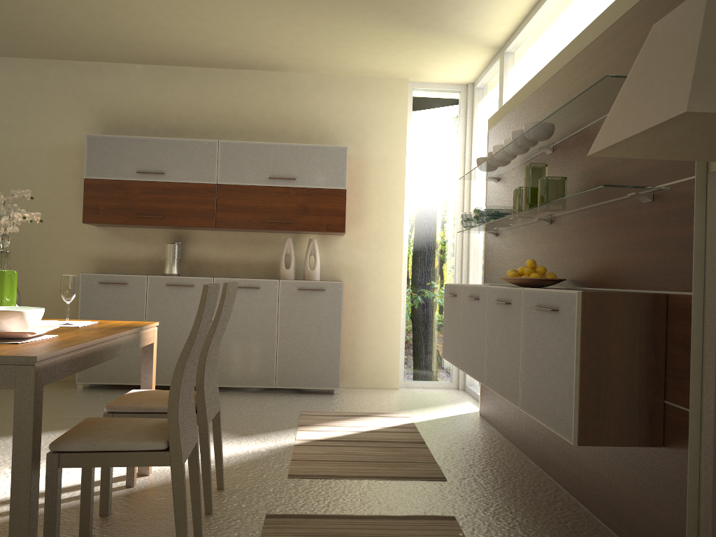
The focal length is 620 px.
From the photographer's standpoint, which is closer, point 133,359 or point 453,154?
point 133,359

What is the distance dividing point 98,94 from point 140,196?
1156 millimetres

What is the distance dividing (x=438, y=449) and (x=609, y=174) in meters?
1.99

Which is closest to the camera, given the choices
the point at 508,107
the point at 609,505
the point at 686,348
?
the point at 686,348

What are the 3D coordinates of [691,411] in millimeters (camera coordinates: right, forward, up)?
(1153, 2142, -494)

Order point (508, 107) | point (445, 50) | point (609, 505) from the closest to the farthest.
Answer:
point (609, 505), point (508, 107), point (445, 50)

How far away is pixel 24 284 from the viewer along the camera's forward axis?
5.74 m

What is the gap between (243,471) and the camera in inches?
131

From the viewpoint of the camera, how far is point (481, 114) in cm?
580

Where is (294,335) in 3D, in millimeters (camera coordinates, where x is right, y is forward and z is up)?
(-566, 5544, -597)

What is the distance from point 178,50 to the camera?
5.44 m

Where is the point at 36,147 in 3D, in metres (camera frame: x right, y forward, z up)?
(-2.99, 5.76, 1.13)

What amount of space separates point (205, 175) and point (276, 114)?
3.10 ft

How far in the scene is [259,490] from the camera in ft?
9.97

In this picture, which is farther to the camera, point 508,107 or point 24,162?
point 24,162

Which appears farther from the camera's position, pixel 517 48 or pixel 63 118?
pixel 63 118

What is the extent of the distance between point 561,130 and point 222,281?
11.0ft

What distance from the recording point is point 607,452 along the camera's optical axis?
8.97 ft

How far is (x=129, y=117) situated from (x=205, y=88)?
763 millimetres

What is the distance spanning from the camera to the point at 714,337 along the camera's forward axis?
5.13 feet

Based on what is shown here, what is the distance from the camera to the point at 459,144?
612 cm

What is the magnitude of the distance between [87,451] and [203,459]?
689 millimetres

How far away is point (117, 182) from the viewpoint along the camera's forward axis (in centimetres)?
547
